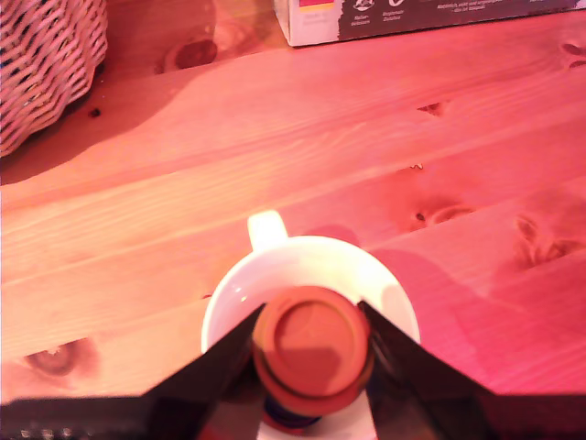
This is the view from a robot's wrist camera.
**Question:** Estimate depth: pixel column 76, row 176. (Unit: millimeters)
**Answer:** The depth is 280 mm.

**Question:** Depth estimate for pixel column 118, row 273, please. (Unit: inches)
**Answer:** 9.8 in, roughly.

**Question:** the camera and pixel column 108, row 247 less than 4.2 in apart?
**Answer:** No

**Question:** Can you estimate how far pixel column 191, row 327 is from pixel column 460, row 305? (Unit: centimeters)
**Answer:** I get 15.8 cm.

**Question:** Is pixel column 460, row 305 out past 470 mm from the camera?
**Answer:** No

